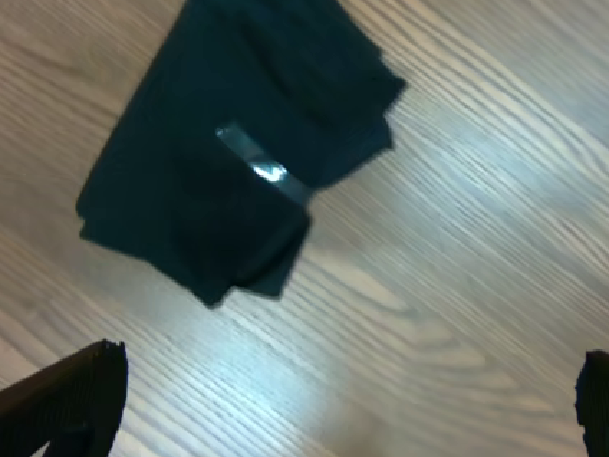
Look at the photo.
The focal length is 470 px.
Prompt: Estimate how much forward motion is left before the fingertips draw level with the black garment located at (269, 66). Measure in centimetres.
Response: About 21.2 cm, forward only.

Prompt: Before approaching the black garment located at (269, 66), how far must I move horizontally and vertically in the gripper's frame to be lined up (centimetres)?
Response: The gripper should go 4.8 cm to the left and 2.4 cm up.

